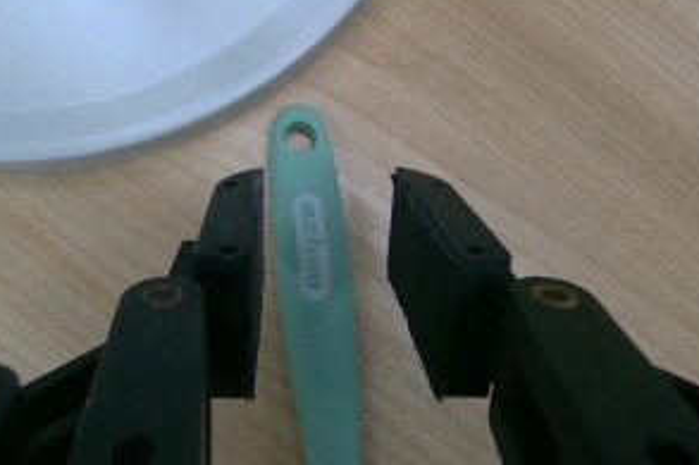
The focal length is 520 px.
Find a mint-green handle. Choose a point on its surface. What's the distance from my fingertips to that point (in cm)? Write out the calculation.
Where the fingertips would meet: pixel (326, 208), depth ≈ 11.2 cm
Mint-green handle: pixel (308, 227), depth ≈ 12.7 cm
Ahead = object depth - fingertip depth = 12.7 - 11.2 = 1.5 cm
Right of the fingertips ≈ -0.3 cm
Down from the fingertips ≈ 0.5 cm
Straight-line distance = √(ahead² + right² + down²) = √(1.5² + (-0.3)² + 0.5²) = 1.6 cm
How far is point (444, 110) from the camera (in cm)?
13.5
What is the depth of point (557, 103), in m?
0.137
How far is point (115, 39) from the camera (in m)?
0.125
